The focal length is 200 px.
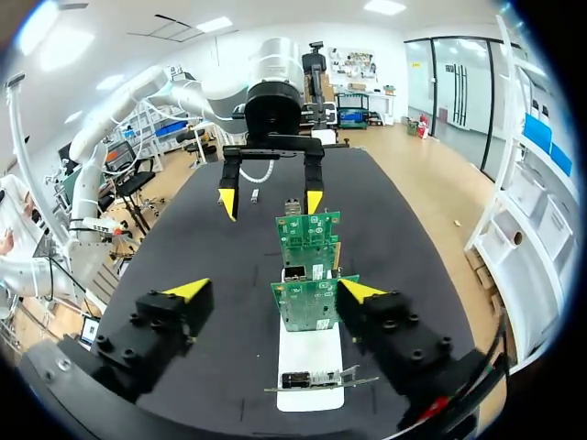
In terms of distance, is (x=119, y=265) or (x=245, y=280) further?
(x=119, y=265)

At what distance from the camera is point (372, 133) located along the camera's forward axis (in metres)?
3.031

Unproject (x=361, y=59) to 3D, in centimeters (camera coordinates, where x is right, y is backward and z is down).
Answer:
(158.5, -265.8, -304.8)

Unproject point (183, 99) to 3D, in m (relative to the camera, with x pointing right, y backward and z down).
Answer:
(-0.274, -0.425, -0.321)

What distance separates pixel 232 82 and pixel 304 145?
20.8 cm

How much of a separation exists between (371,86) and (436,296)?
424.9 cm

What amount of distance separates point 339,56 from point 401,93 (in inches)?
64.31

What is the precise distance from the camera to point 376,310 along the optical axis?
0.196 ft

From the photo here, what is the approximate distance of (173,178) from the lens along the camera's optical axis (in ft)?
8.893

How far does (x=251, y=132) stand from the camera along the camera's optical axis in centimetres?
23.9

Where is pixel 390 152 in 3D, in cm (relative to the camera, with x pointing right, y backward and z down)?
(152.8, -231.9, -85.6)

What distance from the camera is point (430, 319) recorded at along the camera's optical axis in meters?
0.189

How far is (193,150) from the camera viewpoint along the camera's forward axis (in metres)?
2.236

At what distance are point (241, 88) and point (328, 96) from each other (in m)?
3.077

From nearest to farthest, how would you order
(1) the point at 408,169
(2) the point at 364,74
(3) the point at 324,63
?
(3) the point at 324,63, (1) the point at 408,169, (2) the point at 364,74

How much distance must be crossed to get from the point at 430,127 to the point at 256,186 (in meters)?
4.402

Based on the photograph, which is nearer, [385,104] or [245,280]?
[245,280]

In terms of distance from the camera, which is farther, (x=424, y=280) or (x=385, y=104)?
(x=385, y=104)

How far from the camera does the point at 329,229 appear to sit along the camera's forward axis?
0.200m

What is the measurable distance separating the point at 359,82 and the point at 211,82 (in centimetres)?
397.3

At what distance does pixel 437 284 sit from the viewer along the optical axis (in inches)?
8.96

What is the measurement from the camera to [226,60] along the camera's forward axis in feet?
8.882

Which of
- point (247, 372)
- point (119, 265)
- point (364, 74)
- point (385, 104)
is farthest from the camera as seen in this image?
point (385, 104)
